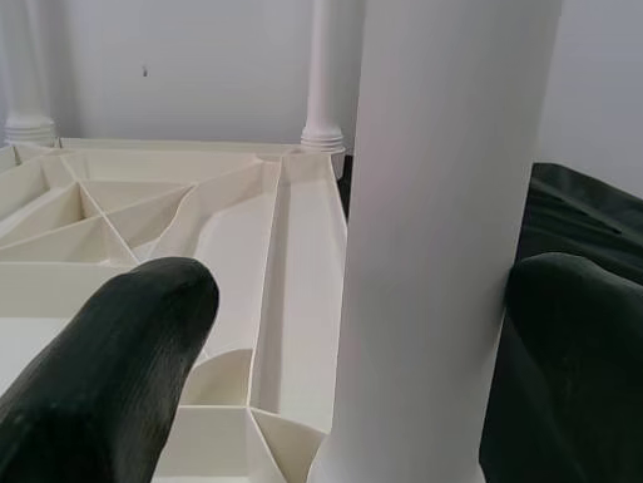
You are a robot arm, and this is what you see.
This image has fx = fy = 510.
Q: Give me the depth of the spot at x=382, y=73. I need it in centimetres. Say it as you would aloud.
A: nine centimetres
Q: Measure the straight-line distance from the spot at x=382, y=73 to the spot at x=420, y=236. I need it in centimetres. Say it as you would aloud.
A: three centimetres
Q: Measure the spot at x=510, y=88 to the spot at x=483, y=245, straight line. I need it in centimetres. Say it as you would aloud.
A: three centimetres
Q: nearer the camera? the spot at x=382, y=414 or the spot at x=510, y=88
A: the spot at x=510, y=88
Q: What distance is the spot at x=486, y=304 from the camera at, in centimetres? Say it as you would aloud.
A: ten centimetres
Q: Depth to the spot at x=423, y=212, please. I need it in centimetres. Say it as you would aloud.
A: nine centimetres
Q: Tell me how far into the scene the spot at x=483, y=245 sits, measured from the camera. I need it in centimetres. Say it as you would aloud.
A: nine centimetres
